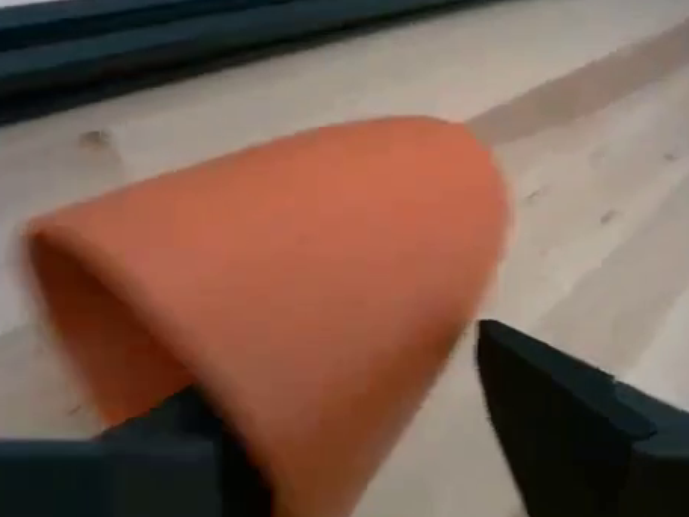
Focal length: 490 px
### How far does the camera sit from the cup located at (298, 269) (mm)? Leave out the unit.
84

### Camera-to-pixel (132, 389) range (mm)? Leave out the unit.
117

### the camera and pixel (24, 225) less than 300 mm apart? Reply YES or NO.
YES

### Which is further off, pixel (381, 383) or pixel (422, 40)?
pixel (422, 40)

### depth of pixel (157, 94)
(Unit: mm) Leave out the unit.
160

